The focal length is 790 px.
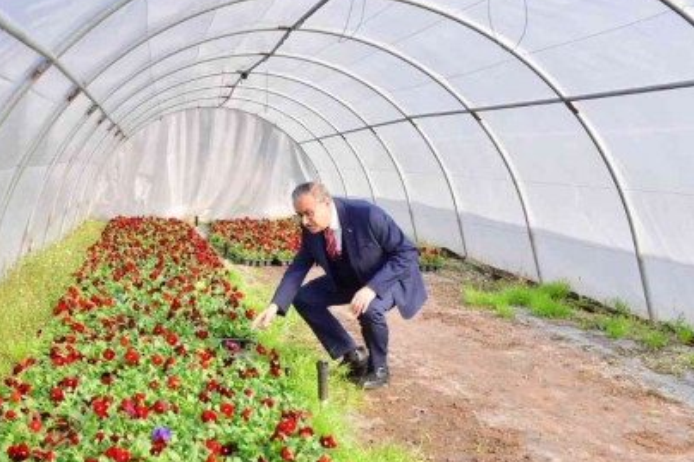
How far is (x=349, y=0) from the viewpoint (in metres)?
7.97

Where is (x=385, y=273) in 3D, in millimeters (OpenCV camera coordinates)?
(250, 276, 5213)

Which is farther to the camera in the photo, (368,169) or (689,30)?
(368,169)

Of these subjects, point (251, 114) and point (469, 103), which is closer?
point (469, 103)

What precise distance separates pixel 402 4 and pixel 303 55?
3628 mm

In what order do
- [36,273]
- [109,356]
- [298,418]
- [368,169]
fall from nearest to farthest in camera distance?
1. [298,418]
2. [109,356]
3. [36,273]
4. [368,169]

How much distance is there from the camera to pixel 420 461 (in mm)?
4629

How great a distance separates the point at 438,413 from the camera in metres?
5.56

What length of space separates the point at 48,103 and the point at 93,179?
9868mm

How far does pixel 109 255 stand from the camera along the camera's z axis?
9644mm

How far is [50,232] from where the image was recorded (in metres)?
11.1

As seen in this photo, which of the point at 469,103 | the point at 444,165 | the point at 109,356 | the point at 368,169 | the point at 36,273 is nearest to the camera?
the point at 109,356

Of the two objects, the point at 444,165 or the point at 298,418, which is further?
the point at 444,165

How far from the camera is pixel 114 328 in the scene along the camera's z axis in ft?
19.4

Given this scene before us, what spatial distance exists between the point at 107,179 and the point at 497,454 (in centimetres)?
1429

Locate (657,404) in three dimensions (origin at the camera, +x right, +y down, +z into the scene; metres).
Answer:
(2.22, 1.23, 5.84)

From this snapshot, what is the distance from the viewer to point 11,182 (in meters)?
6.67

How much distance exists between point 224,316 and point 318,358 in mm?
962

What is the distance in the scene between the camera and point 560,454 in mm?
4880

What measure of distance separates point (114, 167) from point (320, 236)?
13.1 metres

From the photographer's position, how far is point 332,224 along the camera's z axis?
210 inches

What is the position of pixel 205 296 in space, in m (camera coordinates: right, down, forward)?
(-1.31, 0.59, 7.24)

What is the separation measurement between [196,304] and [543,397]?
2924mm
